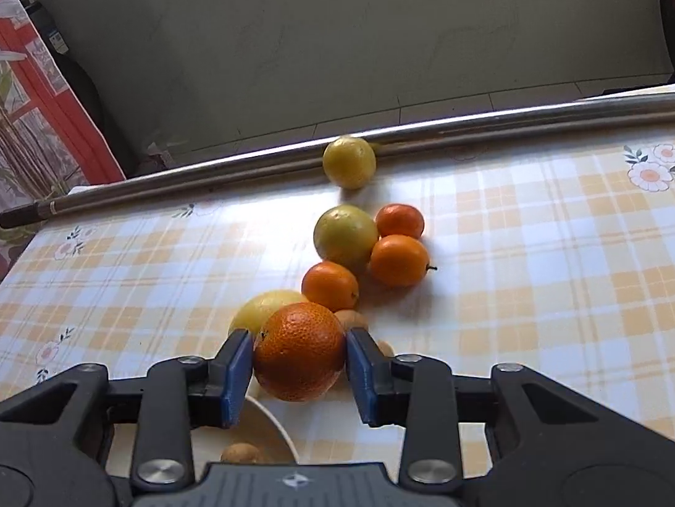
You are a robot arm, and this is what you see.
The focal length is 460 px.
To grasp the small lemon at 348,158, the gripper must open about 4.6 centimeters.
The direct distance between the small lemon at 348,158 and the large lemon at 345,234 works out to 9.9 centimeters.
